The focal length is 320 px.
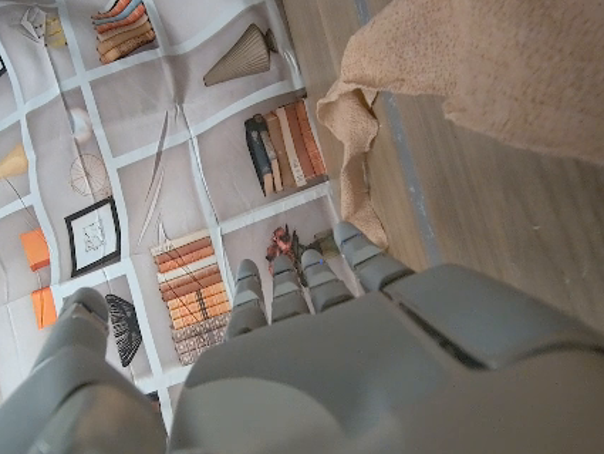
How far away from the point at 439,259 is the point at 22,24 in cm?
74.6

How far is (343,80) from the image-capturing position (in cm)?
23.7

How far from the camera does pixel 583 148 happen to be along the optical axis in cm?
10.7

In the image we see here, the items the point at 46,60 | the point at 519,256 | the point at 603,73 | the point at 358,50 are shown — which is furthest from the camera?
the point at 46,60

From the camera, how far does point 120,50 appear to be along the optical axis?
0.514 metres

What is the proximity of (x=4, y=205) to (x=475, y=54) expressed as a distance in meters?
0.682

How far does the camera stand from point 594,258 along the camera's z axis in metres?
0.139

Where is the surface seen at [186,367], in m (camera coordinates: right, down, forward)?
(-0.185, 0.208, 0.474)

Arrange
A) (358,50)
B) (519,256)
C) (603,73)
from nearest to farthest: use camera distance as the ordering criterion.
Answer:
1. (603,73)
2. (519,256)
3. (358,50)

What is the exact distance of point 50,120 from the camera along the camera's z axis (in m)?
0.486

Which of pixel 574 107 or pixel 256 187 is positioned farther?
pixel 256 187

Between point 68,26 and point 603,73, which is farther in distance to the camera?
point 68,26

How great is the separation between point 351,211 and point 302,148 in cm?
21.9

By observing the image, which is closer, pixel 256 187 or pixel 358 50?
pixel 358 50

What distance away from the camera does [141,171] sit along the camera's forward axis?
51.1 cm

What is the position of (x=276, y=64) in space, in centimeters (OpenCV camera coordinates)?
(-4.7, -24.6, 53.1)

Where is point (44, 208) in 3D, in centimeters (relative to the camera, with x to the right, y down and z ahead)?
(-45.1, -3.1, 47.7)

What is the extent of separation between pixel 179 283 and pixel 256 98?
12.12 inches

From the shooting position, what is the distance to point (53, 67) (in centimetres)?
49.0

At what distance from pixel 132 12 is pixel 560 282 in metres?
0.699

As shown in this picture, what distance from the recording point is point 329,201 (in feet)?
1.724

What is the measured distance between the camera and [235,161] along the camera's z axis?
1.685ft

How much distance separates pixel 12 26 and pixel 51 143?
0.222m
